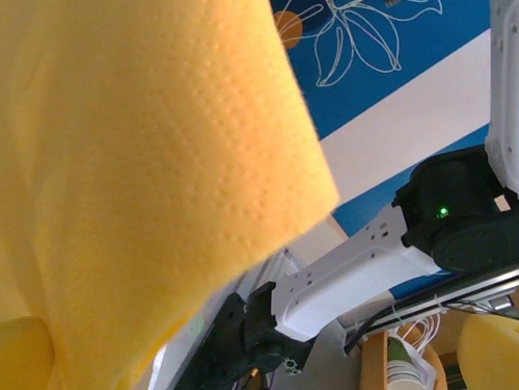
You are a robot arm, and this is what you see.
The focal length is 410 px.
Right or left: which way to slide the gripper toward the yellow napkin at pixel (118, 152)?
Confirmed: left.
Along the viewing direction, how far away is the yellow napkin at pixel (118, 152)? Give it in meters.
About 0.07 m.
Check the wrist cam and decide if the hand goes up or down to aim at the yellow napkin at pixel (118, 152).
Up, toward the yellow napkin at pixel (118, 152).
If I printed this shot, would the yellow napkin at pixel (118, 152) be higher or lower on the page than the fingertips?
The yellow napkin at pixel (118, 152) is higher in the shot.
